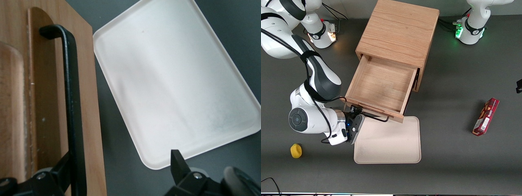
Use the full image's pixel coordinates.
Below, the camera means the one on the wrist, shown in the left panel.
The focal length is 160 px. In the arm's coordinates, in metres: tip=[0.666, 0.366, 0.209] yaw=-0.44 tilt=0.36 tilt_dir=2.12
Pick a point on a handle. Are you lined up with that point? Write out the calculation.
Handle: pixel (72, 106)
Going straight down, the gripper lands at: (158, 126)
Error right in the image ≈ -0.030 m
Error up in the image ≈ 0.045 m
Image right, in the arm's axes = (cos(yaw), sin(yaw)) = (cos(-0.44), sin(-0.44)) = (0.905, -0.426)
Image up, in the arm's axes = (-sin(yaw), cos(yaw)) = (0.426, 0.905)
Move = error right * image right + error up * image up = -0.030 * (0.905, -0.426) + 0.045 * (0.426, 0.905) = (-0.008, 0.054) m
Goal = tip + move = (0.666, 0.366) + (-0.008, 0.054) = (0.658, 0.420) m
Distance to move = sqrt((-0.008)^2 + 0.054^2) = 0.055 m
Lined up (within 0.02 m)? 0.055 >= 0.02, so no
